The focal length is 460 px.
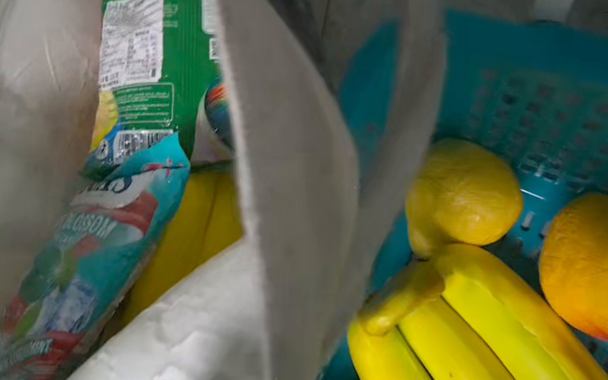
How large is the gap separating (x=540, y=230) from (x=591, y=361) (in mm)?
62

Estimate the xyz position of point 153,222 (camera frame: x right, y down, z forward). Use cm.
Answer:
(-7.7, 1.5, 22.8)

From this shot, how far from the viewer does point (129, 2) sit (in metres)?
0.260

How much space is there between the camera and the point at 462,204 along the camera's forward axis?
0.798 ft

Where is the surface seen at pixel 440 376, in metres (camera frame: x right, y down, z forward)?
(0.064, 0.084, 0.251)

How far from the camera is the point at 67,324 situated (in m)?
0.218

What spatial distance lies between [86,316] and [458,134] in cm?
21.3

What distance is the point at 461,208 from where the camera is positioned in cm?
24.4

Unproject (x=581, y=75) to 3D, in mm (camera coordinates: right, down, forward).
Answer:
(101, -42, 191)

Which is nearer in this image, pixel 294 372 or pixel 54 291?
pixel 294 372

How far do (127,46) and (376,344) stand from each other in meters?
0.205

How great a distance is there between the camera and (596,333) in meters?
0.239

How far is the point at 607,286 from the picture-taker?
0.221 metres

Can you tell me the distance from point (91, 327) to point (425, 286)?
0.156 meters

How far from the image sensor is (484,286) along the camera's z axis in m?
0.242

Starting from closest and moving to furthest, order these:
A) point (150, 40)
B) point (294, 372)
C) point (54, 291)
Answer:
point (294, 372), point (54, 291), point (150, 40)

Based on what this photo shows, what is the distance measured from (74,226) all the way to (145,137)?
0.195 feet

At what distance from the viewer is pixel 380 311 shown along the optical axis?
18.2 cm

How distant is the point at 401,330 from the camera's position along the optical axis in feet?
0.818

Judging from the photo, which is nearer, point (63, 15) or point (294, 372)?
point (294, 372)

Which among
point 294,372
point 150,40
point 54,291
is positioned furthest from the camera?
point 150,40

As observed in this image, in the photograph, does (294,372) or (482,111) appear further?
(482,111)

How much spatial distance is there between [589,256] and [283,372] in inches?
7.68
